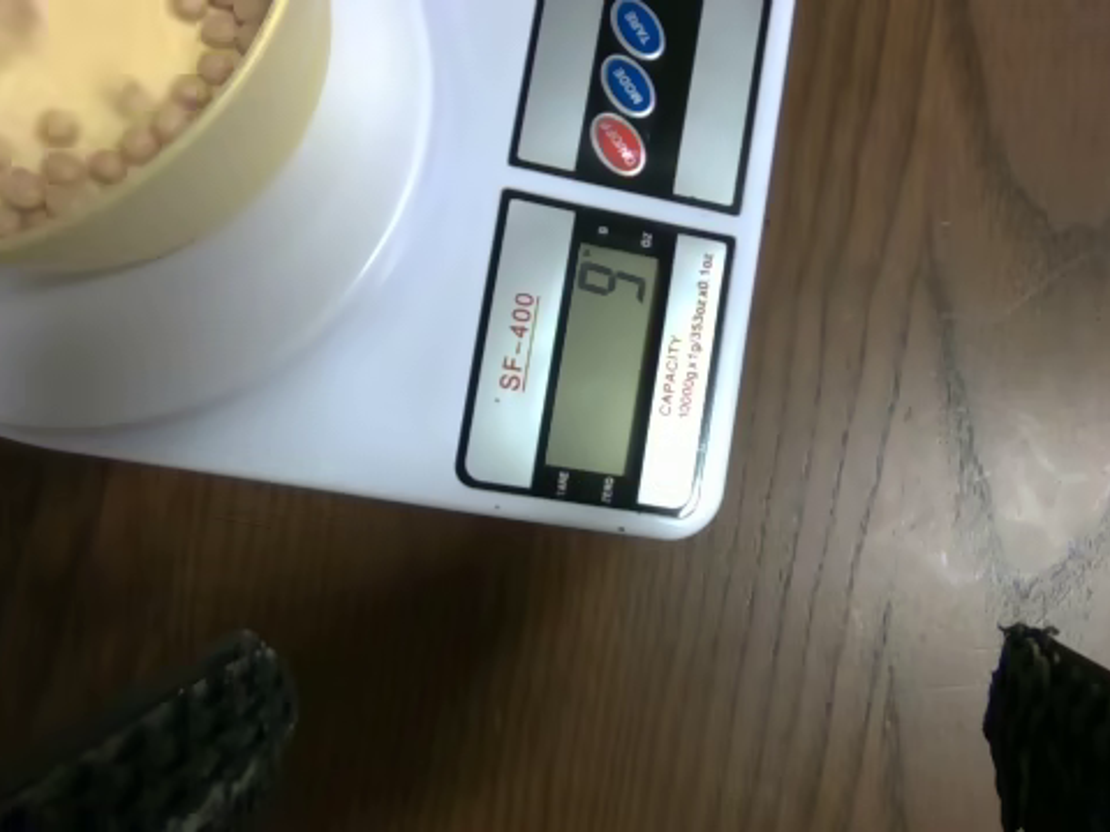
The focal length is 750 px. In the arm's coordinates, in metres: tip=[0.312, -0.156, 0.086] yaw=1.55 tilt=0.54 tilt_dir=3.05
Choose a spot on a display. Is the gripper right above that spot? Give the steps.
Display: at (609, 347)
Going straight down, the gripper lands at: (624, 583)
Error right in the image: about -0.005 m
Error up in the image: about 0.057 m
Image right, in the arm's axes = (cos(yaw), sin(yaw)) = (cos(1.55), sin(1.55)) = (0.021, 1.000)
Image up, in the arm's axes = (-sin(yaw), cos(yaw)) = (-1.000, 0.021)
Move = error right * image right + error up * image up = -0.005 * (0.021, 1.000) + 0.057 * (-1.000, 0.021) = (-0.057, -0.004) m
Goal = tip + move = (0.312, -0.156) + (-0.057, -0.004) = (0.255, -0.160) m
Length of the move = sqrt((-0.057)^2 + (-0.004)^2) = 0.057 m
Lined up (within 0.02 m)? 0.057 >= 0.02, so no
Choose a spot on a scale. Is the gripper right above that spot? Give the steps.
Scale: at (320, 301)
Going straight down, the gripper lands at: (624, 583)
Error right in the image: about -0.065 m
Error up in the image: about 0.063 m
Image right, in the arm's axes = (cos(yaw), sin(yaw)) = (cos(1.55), sin(1.55)) = (0.021, 1.000)
Image up, in the arm's axes = (-sin(yaw), cos(yaw)) = (-1.000, 0.021)
Move = error right * image right + error up * image up = -0.065 * (0.021, 1.000) + 0.063 * (-1.000, 0.021) = (-0.064, -0.064) m
Goal = tip + move = (0.312, -0.156) + (-0.064, -0.064) = (0.248, -0.220) m
Length of the move = sqrt((-0.064)^2 + (-0.064)^2) = 0.091 m
Lined up (within 0.02 m)? 0.091 >= 0.02, so no
